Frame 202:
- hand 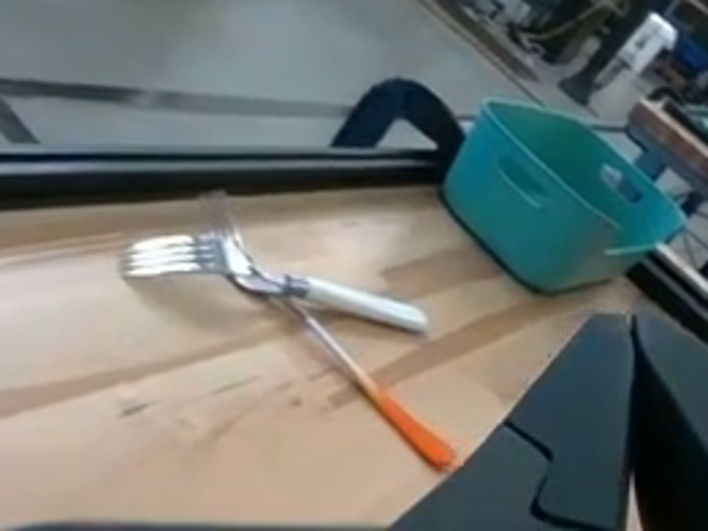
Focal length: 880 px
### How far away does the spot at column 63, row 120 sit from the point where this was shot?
2.243 m

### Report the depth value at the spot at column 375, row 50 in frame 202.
4.031 m

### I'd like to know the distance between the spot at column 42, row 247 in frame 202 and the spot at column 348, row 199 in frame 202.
0.230 m

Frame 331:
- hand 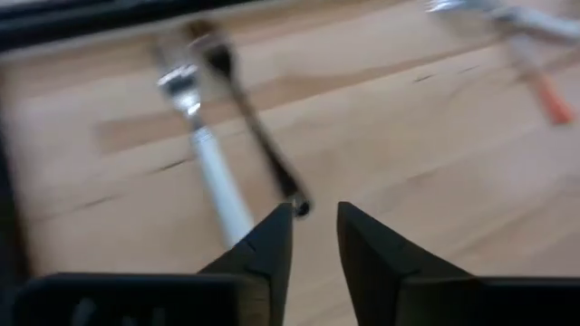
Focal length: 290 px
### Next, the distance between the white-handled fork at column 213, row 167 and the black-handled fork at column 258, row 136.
0.041 m

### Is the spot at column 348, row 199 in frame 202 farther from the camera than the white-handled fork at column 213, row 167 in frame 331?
yes

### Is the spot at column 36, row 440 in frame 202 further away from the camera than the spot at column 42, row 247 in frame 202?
no

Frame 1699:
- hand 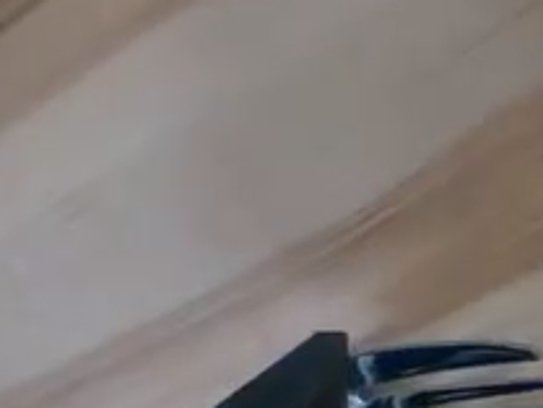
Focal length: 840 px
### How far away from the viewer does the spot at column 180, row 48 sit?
0.124 m

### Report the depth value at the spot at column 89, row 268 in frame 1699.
0.136 m

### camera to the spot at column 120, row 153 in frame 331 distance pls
0.201 m

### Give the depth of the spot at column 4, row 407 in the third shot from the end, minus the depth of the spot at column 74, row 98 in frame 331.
0.114 m

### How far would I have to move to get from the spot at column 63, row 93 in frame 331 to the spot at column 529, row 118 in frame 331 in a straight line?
0.385 m

